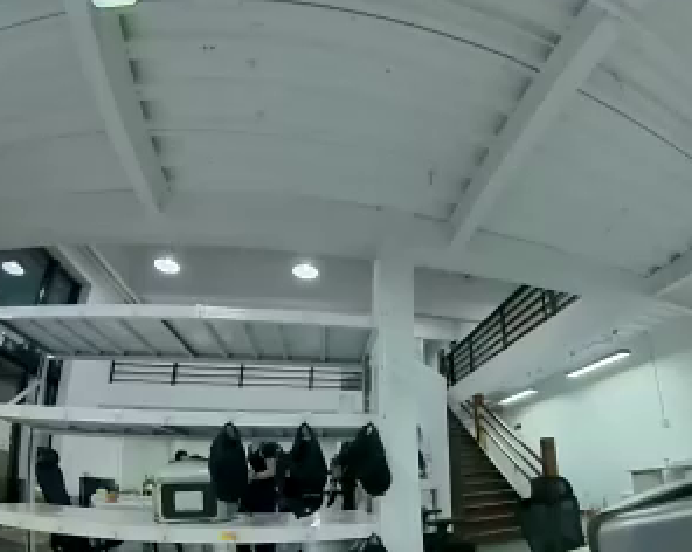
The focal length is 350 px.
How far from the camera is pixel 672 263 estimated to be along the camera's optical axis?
2289 millimetres

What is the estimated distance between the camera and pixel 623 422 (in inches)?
134.50

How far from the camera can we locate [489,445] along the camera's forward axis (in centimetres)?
470.6

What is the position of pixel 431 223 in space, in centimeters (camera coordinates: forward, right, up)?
(245.3, 56.5, 37.6)

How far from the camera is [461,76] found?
159.1 cm

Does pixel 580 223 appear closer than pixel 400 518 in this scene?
No

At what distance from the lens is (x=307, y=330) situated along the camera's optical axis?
165.0cm

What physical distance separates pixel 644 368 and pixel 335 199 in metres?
4.225

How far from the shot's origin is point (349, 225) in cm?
239.3

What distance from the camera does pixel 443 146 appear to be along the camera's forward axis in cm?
195.2

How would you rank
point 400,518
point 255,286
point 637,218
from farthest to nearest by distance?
point 255,286
point 637,218
point 400,518

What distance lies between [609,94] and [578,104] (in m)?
0.158

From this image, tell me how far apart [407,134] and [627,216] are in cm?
163.0

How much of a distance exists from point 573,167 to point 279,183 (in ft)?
5.771

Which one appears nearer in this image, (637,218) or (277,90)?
(277,90)

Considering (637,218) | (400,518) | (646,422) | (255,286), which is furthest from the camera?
(255,286)

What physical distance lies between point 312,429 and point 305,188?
5.061 ft

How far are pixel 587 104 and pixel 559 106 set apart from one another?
11.19 inches

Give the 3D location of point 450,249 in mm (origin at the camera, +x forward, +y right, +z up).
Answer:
(2380, 686, 202)

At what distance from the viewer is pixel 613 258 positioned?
2464 mm

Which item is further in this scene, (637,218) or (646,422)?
(646,422)

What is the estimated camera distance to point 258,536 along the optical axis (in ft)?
3.474

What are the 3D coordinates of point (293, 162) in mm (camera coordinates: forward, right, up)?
(2182, -314, 653)
